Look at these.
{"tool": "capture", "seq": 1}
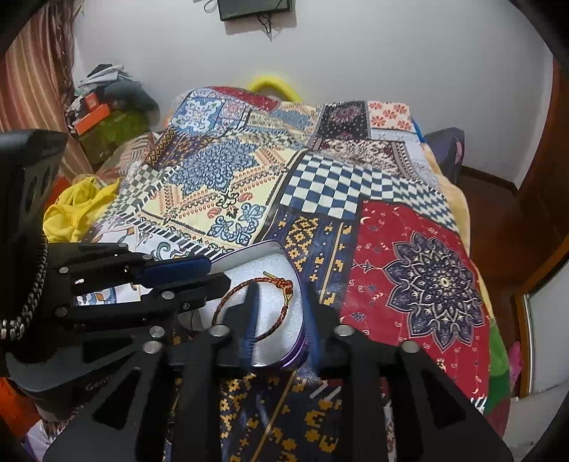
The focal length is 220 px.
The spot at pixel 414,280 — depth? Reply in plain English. About 15.8 cm.
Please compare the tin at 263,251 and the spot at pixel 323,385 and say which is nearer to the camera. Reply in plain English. I'd say the spot at pixel 323,385.
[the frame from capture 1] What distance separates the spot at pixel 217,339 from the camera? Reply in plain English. Maybe 7.5 cm.
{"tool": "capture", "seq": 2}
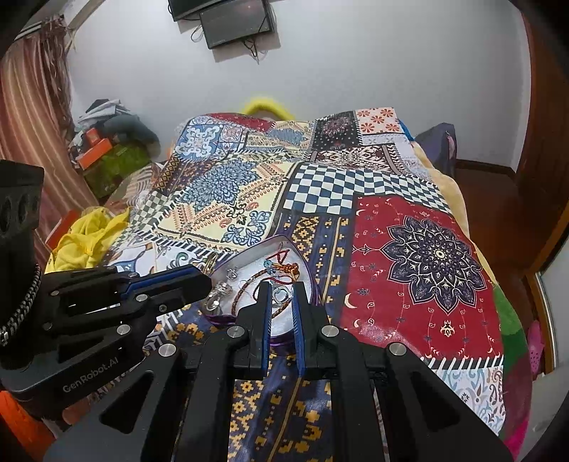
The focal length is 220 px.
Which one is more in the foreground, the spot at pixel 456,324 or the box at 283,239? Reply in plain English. That would be the spot at pixel 456,324.
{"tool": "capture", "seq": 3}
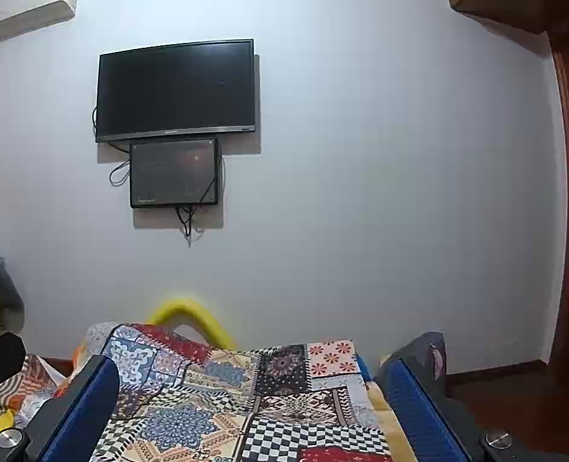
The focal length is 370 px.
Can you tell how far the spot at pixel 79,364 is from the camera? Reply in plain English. Roughly 83.4 cm.
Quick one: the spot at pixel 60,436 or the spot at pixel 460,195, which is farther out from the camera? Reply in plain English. I think the spot at pixel 460,195.
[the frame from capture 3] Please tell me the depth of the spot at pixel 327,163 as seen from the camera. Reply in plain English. The camera is 163.7 cm from the spot at pixel 327,163.
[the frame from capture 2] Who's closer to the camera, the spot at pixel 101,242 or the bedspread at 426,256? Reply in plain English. The bedspread at 426,256 is nearer.
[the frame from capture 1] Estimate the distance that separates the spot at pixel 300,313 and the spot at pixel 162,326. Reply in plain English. I'd say 8.3 cm.
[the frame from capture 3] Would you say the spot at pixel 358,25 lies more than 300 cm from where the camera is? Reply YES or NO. NO
